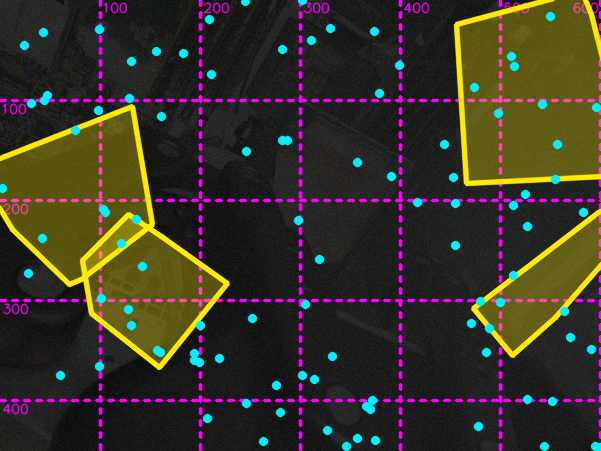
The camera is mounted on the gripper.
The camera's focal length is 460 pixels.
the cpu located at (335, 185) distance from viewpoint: 15.2cm
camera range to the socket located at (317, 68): 25.4cm
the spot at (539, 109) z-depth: 23.4cm
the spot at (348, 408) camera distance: 6.4cm
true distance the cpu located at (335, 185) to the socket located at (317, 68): 12.7cm
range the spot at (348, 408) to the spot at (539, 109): 22.3cm
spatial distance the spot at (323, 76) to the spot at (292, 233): 18.5cm
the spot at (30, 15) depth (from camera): 23.4cm
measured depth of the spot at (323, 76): 25.7cm
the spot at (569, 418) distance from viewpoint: 9.4cm
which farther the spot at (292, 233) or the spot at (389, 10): The spot at (389, 10)
